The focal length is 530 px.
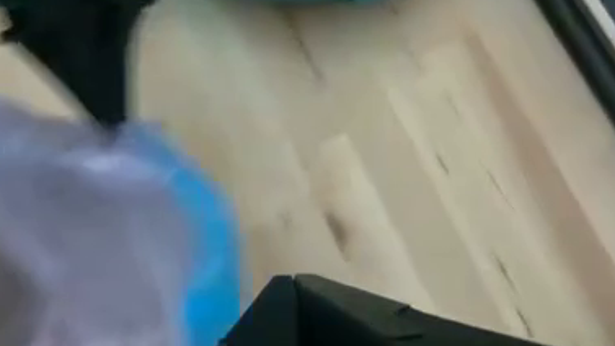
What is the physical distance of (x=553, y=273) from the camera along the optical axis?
16.26 inches

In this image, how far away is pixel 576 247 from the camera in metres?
0.417

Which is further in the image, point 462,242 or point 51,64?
point 462,242

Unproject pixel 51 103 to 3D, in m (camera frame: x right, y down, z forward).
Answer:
(-0.230, -0.063, 0.452)

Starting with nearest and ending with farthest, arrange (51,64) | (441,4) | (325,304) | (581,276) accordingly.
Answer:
(325,304) → (51,64) → (581,276) → (441,4)

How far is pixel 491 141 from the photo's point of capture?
0.438 m

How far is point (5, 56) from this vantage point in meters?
0.466

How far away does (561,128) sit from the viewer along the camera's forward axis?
0.439 meters

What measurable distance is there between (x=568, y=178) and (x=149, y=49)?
360 mm

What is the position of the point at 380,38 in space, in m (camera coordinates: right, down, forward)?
(0.060, -0.112, 0.461)

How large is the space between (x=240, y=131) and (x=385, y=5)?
16.4 centimetres

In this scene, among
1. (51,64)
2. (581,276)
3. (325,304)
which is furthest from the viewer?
(581,276)

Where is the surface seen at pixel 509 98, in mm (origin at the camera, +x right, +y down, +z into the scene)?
(159, -58, 446)

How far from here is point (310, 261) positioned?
1.368ft

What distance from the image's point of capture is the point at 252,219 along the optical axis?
1.396ft

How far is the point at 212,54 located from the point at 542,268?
31.5 centimetres

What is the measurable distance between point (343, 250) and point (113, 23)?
244mm

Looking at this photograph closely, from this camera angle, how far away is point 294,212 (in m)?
0.426

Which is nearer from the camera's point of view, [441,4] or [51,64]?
[51,64]

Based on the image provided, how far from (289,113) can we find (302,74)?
0.036m

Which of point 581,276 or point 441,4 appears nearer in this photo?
point 581,276

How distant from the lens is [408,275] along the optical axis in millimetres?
414
